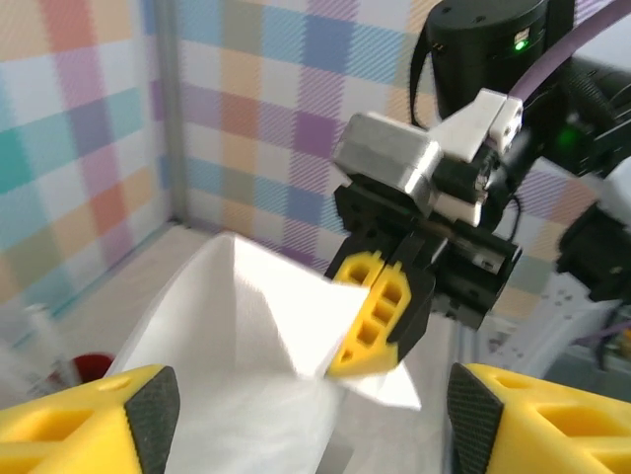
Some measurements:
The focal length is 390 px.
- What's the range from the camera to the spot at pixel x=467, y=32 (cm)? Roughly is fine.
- Looks like 18 cm.
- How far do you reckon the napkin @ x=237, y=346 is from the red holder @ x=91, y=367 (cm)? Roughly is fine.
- Best guess: 51 cm.
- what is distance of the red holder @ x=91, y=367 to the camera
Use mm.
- The red holder @ x=91, y=367 sits about 542 mm away.
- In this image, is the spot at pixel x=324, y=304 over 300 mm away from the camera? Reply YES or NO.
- NO.
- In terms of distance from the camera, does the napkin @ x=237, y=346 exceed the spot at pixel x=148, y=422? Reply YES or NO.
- YES.
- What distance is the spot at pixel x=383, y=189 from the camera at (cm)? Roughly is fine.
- Approximately 17 cm.
